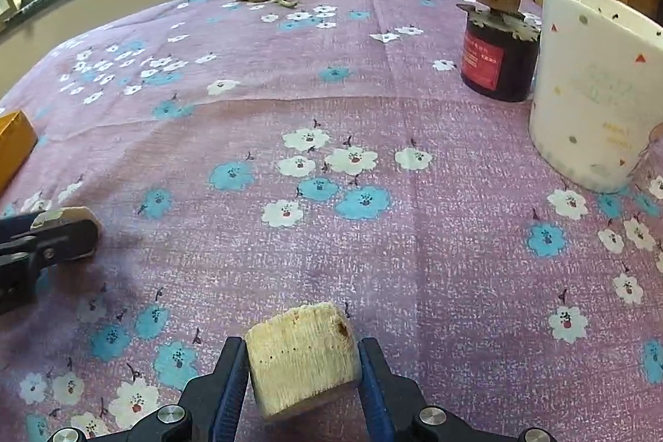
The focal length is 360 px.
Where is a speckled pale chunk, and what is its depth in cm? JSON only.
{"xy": [300, 366], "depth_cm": 10.0}
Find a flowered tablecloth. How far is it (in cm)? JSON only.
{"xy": [447, 273], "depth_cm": 14.7}
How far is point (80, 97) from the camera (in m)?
0.33
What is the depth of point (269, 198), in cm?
18.7
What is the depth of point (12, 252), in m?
0.12
